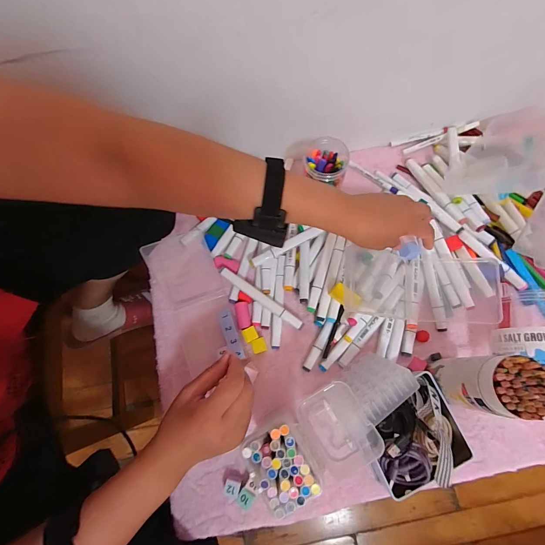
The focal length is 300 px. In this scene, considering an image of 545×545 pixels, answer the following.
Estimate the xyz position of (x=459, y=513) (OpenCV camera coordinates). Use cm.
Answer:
(51.1, 65.9, 77.9)

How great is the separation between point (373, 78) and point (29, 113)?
409 mm

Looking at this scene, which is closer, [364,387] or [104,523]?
[104,523]

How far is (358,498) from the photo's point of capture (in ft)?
1.308

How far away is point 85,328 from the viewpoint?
67.0cm

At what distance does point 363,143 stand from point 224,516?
62.3 cm

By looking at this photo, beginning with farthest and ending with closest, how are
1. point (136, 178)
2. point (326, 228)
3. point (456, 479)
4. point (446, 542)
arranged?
point (446, 542), point (456, 479), point (326, 228), point (136, 178)

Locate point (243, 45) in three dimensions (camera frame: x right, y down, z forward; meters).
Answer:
(-0.036, -0.283, 0.395)

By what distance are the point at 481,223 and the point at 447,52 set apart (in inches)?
9.47

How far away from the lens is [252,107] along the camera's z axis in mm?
480

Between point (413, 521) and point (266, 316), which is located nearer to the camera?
point (266, 316)

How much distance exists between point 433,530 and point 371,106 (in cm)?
103.0

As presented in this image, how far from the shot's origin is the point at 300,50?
39.8 centimetres

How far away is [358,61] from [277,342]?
1.320 feet

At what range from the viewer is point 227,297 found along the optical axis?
47.7 cm

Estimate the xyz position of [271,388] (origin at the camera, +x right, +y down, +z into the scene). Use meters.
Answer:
(-0.001, 0.172, 0.439)

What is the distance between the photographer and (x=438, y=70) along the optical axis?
0.425 meters

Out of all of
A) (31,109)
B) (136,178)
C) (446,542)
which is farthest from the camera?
(446,542)

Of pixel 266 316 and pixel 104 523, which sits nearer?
pixel 104 523

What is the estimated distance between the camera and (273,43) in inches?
15.45

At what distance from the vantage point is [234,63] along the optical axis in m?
0.419

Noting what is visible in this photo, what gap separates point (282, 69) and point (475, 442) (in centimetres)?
59.1

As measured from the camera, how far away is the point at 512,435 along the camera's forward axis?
41.8cm
